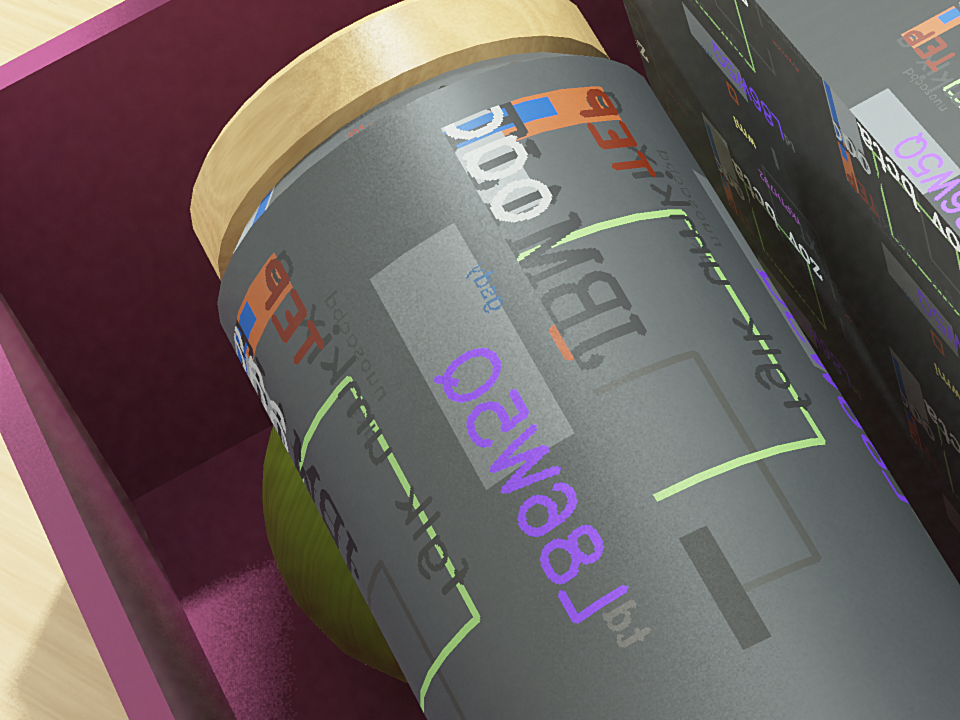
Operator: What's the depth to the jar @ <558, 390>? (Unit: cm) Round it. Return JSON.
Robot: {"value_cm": 40}
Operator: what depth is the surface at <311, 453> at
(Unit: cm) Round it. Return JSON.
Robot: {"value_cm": 43}
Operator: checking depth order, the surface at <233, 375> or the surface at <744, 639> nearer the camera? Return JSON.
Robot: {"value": "surface at <744, 639>"}
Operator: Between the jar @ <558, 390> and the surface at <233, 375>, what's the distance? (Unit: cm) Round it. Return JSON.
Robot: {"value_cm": 19}
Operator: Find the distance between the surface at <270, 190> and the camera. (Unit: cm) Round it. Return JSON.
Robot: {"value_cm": 44}
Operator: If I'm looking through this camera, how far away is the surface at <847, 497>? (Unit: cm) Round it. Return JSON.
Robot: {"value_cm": 40}
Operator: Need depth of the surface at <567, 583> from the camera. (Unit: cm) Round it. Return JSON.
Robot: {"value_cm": 39}
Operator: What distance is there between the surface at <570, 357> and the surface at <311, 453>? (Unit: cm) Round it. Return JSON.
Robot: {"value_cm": 5}
